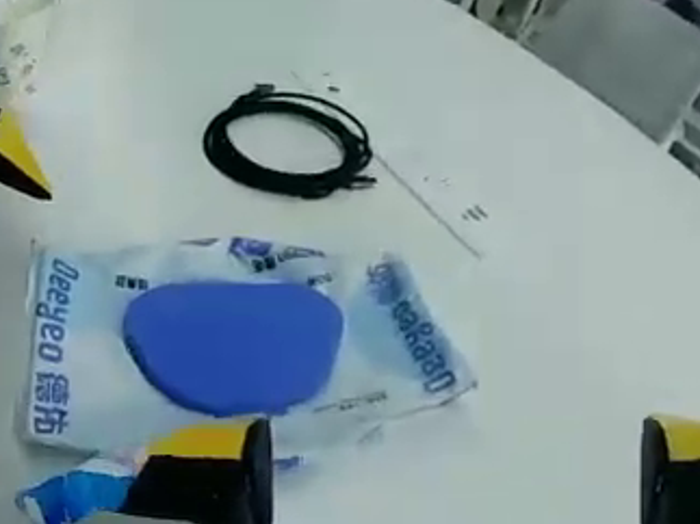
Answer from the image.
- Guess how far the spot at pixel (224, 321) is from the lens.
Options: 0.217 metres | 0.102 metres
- 0.217 metres
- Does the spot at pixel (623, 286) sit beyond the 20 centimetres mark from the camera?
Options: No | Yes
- Yes
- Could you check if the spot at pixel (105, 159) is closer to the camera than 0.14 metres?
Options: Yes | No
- No
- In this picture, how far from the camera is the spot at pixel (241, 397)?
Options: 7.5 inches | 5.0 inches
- 7.5 inches
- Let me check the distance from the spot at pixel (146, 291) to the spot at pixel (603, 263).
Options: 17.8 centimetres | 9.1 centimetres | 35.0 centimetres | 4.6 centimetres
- 35.0 centimetres
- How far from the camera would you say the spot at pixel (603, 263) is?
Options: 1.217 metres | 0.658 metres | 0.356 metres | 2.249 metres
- 0.356 metres
